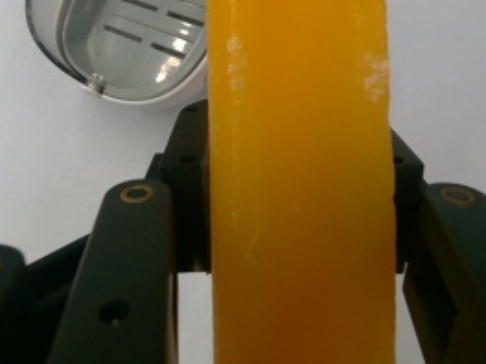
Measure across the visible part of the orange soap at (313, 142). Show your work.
Physical span ≈ 3.3 cm
Edges: (209, 144), (388, 141)
Span in the image = √((388 − 209)² + (144 − 141)²) = 179 px
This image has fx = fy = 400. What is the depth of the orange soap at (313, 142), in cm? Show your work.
Distance from the camera = focal length × physical span / span in the image = 400 × 3.3 / 179 = 7.4 cm
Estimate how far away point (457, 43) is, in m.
0.205
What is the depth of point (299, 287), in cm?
7.1
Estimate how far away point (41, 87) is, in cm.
22.5
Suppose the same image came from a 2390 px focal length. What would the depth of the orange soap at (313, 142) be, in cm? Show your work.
Distance from the camera = focal length × physical span / span in the image = 2390 × 3.3 / 179 = 44.1 cm
